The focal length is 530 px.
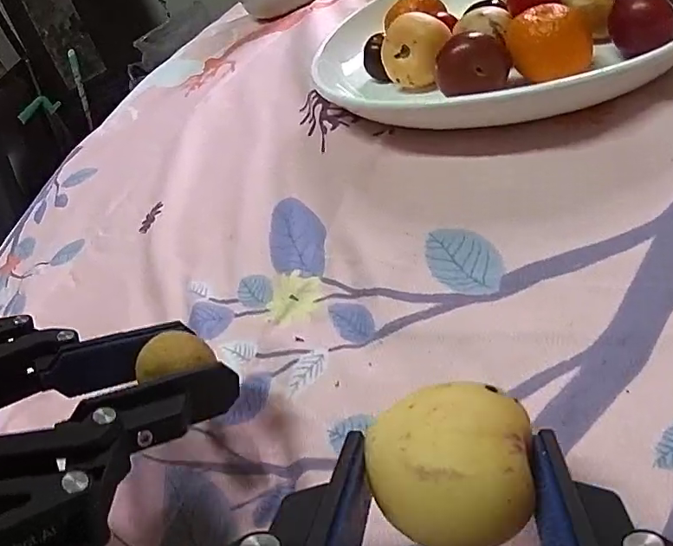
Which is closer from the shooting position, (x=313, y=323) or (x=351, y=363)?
(x=351, y=363)

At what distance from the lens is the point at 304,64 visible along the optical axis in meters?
0.434

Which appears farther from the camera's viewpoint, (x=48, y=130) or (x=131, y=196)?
(x=48, y=130)

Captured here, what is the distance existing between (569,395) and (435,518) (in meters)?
0.070

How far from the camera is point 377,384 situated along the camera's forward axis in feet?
0.608

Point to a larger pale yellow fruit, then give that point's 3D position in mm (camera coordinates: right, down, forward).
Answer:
(449, 477), at (22, 42, 103)

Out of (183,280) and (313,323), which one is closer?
(313,323)

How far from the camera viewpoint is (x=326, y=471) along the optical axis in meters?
0.170

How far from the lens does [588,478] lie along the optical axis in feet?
0.422

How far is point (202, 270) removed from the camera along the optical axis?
0.941 feet

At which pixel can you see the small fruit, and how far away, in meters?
(173, 355), 0.170 meters

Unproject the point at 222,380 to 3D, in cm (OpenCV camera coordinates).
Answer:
(-3.7, 3.3, 16.6)

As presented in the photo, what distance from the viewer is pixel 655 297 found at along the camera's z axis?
0.156 metres

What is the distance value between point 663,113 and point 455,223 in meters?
0.116

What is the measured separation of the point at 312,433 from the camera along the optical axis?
7.19 inches

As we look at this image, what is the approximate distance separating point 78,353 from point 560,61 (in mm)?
248

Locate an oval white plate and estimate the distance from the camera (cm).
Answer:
(669, 56), 19.7 cm

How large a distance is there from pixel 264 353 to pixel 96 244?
0.234 m

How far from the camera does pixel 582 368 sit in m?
0.153

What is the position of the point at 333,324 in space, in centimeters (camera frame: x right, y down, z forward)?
(-0.1, 2.1, 21.4)
